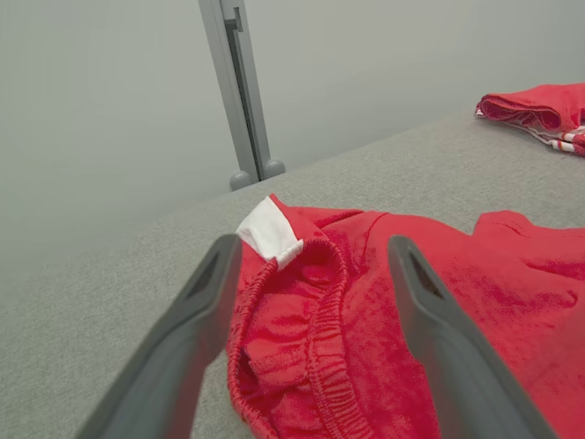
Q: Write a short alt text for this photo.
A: Gripper fingers over crumpled red fabric on a grey surface
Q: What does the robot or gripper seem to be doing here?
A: Handling clothing, perhaps to fold it
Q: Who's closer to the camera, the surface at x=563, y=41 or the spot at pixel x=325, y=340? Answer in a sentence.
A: I'd say the spot at pixel x=325, y=340.
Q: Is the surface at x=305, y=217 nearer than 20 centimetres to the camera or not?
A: Nope
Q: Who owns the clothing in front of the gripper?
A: The photo doesn't show who owns it, so I can't tell.
